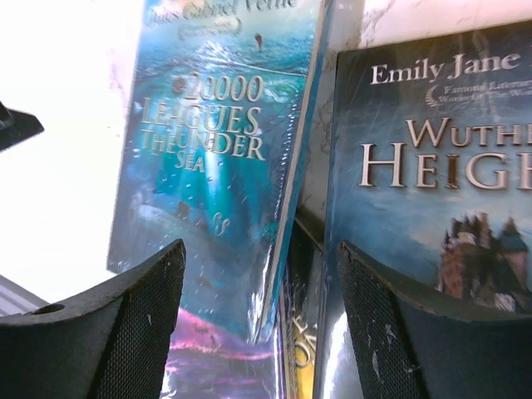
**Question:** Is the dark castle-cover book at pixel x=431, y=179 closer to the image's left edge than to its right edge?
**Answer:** No.

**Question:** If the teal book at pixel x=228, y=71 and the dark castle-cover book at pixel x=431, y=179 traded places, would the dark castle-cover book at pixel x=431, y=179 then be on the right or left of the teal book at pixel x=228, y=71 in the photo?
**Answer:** Left.

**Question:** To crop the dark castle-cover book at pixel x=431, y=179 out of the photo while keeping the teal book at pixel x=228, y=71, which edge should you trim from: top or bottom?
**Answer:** Bottom.

